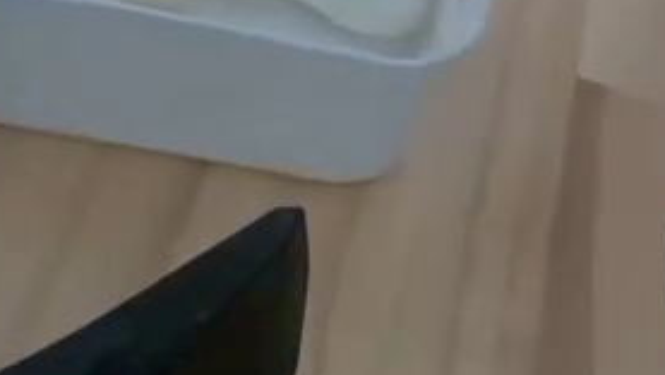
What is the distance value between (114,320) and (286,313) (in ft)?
0.08

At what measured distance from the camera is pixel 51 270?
0.793 feet

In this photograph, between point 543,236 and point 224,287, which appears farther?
point 543,236

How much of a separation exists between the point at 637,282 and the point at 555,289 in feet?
0.10

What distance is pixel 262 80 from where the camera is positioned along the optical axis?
202 mm

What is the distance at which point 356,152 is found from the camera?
0.24m

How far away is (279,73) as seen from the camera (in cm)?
19.8

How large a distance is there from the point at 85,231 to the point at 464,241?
0.12m

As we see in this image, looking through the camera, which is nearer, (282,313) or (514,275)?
(282,313)

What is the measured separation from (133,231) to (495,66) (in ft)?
0.46

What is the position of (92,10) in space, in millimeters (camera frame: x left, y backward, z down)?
(55, -187, -42)

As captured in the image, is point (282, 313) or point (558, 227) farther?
point (558, 227)

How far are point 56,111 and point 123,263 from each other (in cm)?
4.9

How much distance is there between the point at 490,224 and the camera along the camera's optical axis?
0.848 ft

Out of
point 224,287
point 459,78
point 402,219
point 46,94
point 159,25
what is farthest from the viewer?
point 459,78

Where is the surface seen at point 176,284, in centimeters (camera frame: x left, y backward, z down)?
(1.6, -8.4, 1.0)

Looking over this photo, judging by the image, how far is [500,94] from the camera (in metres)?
0.28

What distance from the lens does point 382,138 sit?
8.92 inches

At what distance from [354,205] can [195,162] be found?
0.05 meters

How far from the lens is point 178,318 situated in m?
0.08

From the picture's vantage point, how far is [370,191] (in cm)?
26.1

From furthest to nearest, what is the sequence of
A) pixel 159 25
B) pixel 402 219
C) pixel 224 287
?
pixel 402 219 > pixel 159 25 > pixel 224 287

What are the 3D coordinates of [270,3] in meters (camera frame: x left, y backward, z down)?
(0.021, -0.274, -0.065)
